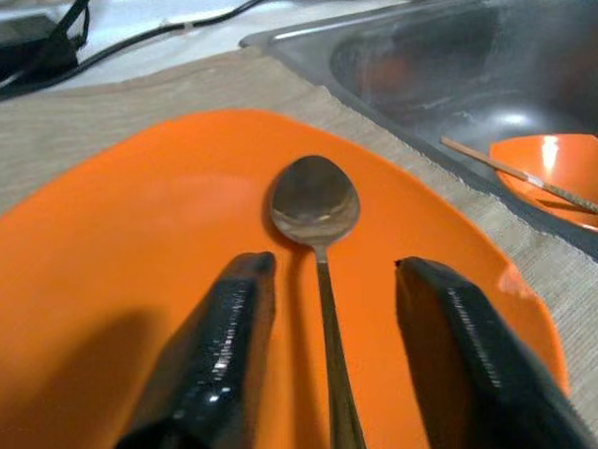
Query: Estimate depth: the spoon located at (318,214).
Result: 18.7 cm.
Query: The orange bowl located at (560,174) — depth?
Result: 49.3 cm.
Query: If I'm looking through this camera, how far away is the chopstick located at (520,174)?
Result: 46.3 cm.
